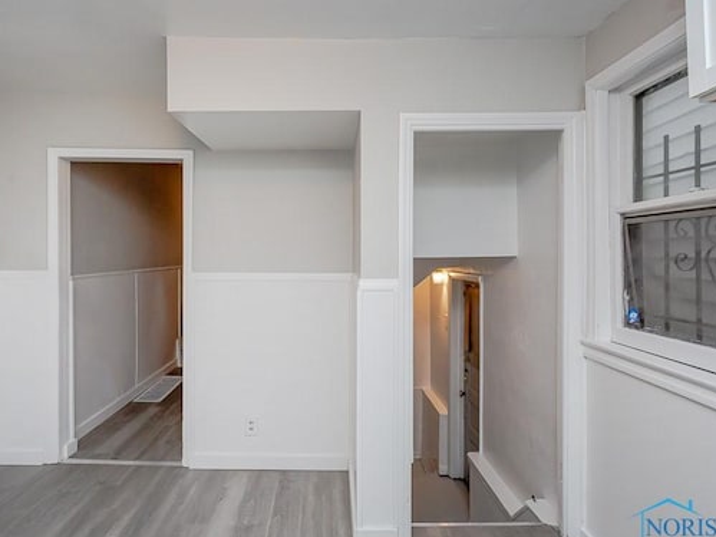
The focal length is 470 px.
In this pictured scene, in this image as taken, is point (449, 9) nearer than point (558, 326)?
Yes

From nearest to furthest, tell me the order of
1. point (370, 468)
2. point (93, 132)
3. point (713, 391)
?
point (713, 391), point (370, 468), point (93, 132)

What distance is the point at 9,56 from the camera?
232 cm

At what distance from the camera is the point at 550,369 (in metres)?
2.47

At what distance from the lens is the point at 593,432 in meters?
2.17

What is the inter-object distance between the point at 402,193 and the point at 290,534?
1774mm

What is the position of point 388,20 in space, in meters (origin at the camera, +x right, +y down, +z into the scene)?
(0.13, -1.07, 2.01)

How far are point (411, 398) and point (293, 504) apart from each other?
0.98 meters

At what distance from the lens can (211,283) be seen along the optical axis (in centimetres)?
304

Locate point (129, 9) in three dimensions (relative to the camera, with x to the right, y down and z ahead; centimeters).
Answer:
(-95, -107, 186)

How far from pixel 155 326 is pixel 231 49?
3.87 meters

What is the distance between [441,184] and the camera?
2.92 meters

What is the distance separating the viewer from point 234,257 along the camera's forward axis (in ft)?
10.0

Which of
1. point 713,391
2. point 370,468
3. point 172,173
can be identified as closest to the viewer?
point 713,391

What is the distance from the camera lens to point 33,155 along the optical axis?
115 inches

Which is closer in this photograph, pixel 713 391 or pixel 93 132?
pixel 713 391

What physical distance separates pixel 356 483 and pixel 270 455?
39.3 inches

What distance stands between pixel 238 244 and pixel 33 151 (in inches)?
58.0

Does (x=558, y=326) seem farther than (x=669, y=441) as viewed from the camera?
Yes

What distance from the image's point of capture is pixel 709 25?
3.50 ft

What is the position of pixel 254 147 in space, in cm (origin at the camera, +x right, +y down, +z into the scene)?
(-66, -77, 292)

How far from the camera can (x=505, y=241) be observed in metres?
2.94

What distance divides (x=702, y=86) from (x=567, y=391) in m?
1.54
